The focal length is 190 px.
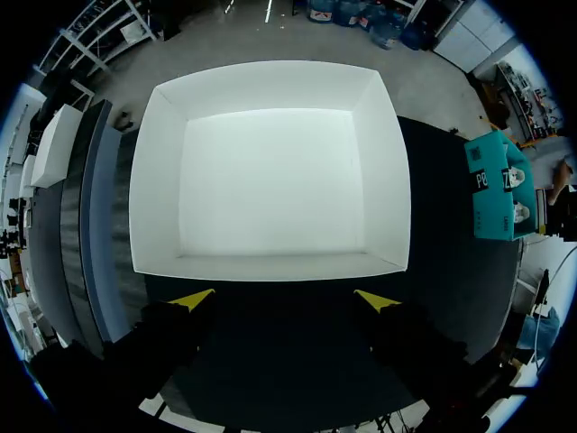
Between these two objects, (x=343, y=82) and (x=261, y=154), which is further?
(x=261, y=154)

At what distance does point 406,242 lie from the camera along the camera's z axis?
209 mm

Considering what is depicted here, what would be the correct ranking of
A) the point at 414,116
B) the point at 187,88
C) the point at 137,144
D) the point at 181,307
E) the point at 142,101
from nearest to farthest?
the point at 181,307 → the point at 137,144 → the point at 187,88 → the point at 142,101 → the point at 414,116

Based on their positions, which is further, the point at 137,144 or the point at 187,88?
the point at 187,88

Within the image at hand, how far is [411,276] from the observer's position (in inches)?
13.74

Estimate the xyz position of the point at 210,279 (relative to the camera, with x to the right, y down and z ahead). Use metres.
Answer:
(-0.092, 0.070, 0.211)

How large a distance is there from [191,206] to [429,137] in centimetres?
58.6

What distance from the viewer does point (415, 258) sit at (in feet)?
1.15

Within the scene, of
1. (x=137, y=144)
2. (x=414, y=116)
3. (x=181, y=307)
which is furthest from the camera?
(x=414, y=116)

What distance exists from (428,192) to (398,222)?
0.23 meters

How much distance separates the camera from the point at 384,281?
34.8 cm

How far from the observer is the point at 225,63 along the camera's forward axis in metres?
0.27

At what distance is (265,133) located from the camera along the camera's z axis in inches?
13.54

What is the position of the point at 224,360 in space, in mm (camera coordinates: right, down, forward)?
(-145, 328, 344)

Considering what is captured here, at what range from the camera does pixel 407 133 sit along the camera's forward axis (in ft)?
1.15

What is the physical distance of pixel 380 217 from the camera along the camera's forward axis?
0.934 ft

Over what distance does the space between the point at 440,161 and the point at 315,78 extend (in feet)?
1.22

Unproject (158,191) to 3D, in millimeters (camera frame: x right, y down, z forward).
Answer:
(-220, -51, 272)

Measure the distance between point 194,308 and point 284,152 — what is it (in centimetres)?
32.3

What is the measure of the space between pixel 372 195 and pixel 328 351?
1.127 ft

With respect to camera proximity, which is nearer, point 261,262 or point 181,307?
point 181,307

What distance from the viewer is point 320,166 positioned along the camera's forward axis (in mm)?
346

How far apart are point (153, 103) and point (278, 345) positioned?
1.725 feet
